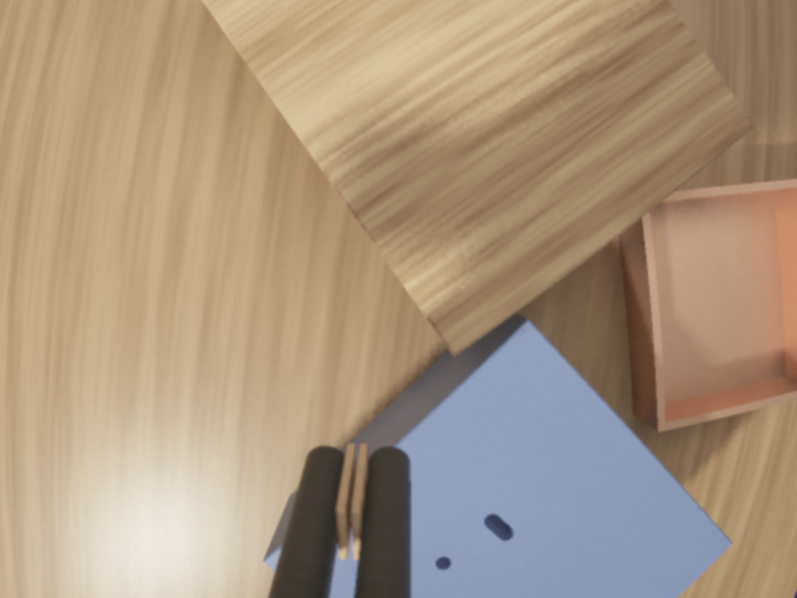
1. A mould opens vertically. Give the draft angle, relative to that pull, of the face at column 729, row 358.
~90 deg
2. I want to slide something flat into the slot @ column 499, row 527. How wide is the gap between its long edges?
~0.5 cm
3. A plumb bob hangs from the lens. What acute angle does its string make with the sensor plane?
~85 deg
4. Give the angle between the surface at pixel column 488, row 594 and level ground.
~0 deg
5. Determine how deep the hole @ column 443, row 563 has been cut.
~0.4 cm
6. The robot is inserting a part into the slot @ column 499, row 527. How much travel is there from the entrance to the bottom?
~0.9 cm
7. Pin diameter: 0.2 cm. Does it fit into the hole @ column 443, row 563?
Yes
